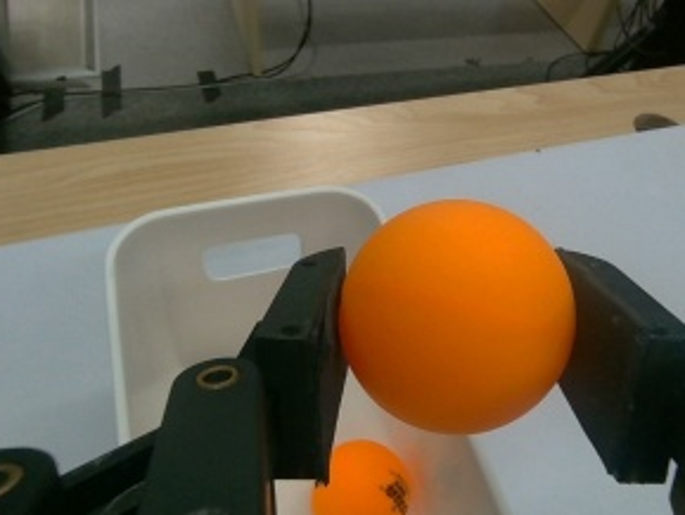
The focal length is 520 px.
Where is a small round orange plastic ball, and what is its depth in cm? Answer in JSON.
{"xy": [456, 297], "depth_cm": 8.2}
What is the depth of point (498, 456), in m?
0.249
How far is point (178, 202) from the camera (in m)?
0.349
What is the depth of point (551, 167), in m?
0.380
